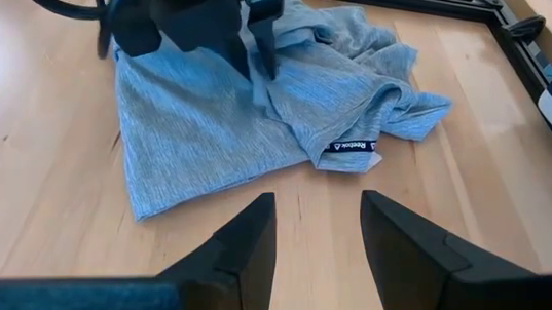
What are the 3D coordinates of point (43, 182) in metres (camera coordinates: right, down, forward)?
(-0.184, 0.022, 0.267)

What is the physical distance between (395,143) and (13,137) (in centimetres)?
35.4

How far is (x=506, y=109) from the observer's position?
40.3cm

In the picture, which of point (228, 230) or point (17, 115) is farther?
point (17, 115)

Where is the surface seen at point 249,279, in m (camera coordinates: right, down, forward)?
(-0.005, 0.025, 0.066)

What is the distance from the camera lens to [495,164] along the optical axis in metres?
0.348

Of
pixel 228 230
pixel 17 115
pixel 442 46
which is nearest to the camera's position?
pixel 228 230

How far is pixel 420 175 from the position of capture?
325mm

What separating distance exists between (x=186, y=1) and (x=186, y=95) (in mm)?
125

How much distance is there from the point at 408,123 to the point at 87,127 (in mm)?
307

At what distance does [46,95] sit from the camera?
318 mm

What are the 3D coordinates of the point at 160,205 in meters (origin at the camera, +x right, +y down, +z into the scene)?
(-0.089, 0.040, 0.261)

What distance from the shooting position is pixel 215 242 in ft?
0.231

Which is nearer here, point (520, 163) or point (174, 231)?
point (174, 231)

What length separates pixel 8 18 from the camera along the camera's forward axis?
371 mm

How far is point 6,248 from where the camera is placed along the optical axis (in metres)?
0.235

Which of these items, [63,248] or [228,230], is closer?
[228,230]

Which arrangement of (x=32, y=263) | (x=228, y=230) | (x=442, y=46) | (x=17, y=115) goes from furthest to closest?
(x=442, y=46) > (x=17, y=115) > (x=32, y=263) > (x=228, y=230)

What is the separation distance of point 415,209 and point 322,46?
195 millimetres

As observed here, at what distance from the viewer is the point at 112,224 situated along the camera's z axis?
255mm

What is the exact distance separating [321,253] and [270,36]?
0.610ft

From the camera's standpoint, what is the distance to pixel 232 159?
294 mm

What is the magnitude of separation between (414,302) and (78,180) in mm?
278
